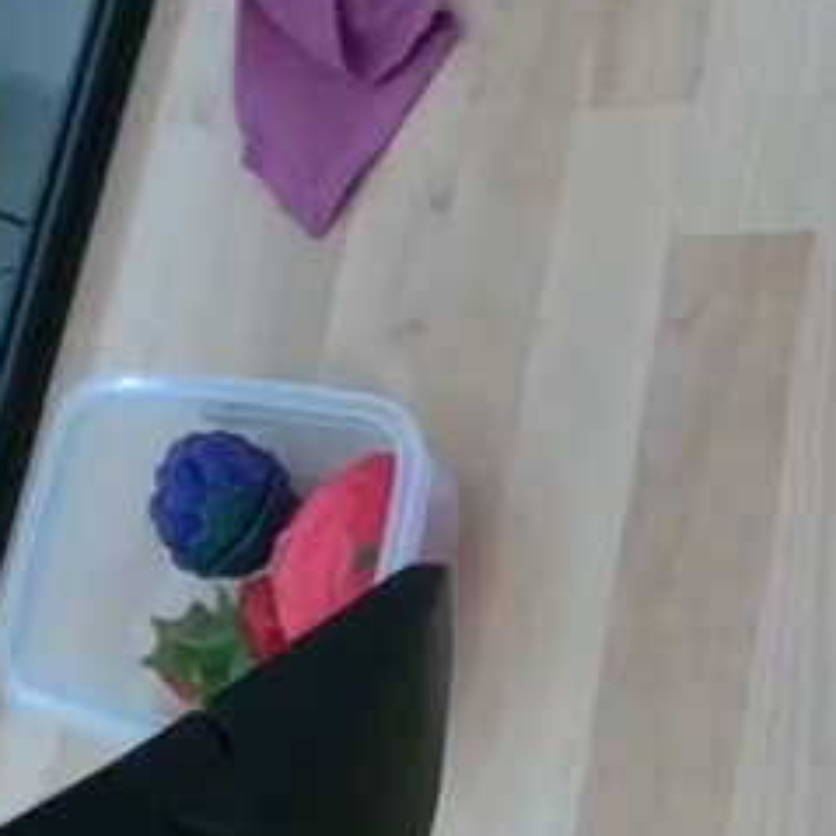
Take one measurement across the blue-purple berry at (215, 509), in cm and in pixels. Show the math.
True span ~ 4.9 cm
Endpoints: (184, 572), (250, 440)
Span in the image = sqrt((250 - 184)**2 + (572 - 440)**2) = 148 px
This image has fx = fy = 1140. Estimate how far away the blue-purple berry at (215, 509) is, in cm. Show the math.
Distance = focal length * true span / span in the image = 1140 * 4.9 / 148 = 37.7 cm
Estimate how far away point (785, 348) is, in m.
0.343
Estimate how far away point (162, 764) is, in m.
0.066
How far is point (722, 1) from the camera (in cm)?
38.7
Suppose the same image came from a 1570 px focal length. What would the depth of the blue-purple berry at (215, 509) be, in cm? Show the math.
Distance = focal length * true span / span in the image = 1570 * 4.9 / 148 = 52.0 cm
